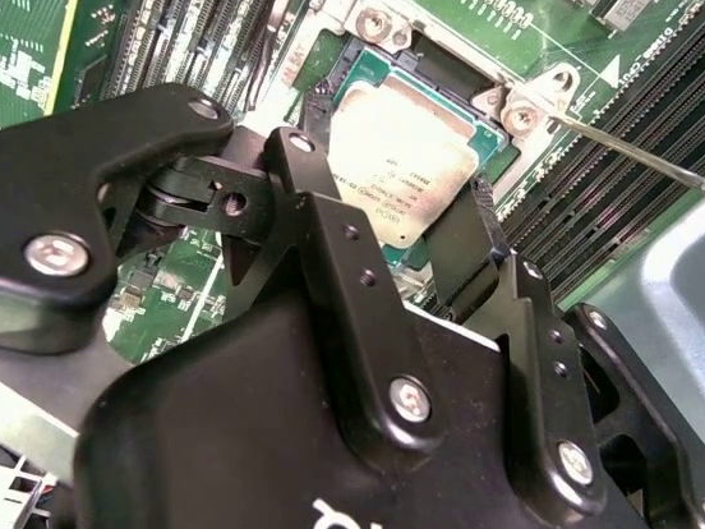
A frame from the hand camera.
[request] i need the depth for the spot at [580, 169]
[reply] 14.8 cm
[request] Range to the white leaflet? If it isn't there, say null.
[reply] null
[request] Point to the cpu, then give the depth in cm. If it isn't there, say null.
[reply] [392, 150], 13.8 cm
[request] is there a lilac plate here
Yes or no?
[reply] no
